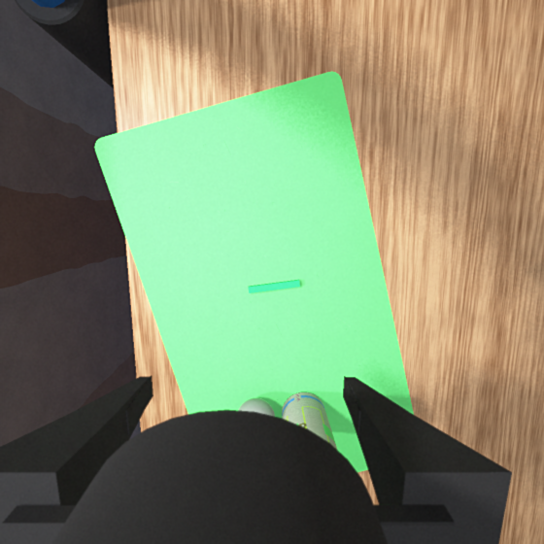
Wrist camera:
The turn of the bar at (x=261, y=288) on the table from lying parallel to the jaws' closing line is 8 deg.
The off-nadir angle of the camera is 10 deg.
